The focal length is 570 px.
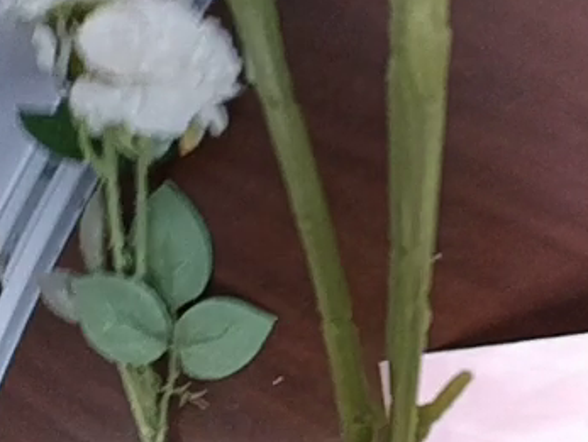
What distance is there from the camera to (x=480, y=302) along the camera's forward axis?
0.750 ft

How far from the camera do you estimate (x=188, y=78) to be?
0.203 metres

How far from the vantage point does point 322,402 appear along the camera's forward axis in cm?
22.5

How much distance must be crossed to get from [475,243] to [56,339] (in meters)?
0.186

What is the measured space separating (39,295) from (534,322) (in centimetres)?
21.6

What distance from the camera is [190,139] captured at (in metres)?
0.236

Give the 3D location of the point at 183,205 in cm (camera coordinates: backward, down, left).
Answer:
(-23.0, -0.6, 4.5)

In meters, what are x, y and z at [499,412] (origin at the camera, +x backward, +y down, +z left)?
(-0.219, 0.081, -0.084)

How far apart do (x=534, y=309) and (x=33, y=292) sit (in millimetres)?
220

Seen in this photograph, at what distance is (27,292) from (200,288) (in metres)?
0.084

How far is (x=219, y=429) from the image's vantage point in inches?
8.86

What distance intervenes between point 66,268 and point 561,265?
0.216 meters

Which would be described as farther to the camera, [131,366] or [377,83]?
[377,83]

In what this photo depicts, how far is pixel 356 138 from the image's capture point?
0.241 meters

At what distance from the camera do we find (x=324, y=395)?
0.225 metres

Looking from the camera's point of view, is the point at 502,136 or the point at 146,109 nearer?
the point at 146,109

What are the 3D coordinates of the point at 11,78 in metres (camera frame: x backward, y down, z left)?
(-0.243, -0.065, 0.135)

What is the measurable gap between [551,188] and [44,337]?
0.767ft

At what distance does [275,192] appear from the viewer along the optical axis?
23.9 cm

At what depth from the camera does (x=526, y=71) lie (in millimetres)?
243

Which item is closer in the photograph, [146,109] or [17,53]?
[146,109]
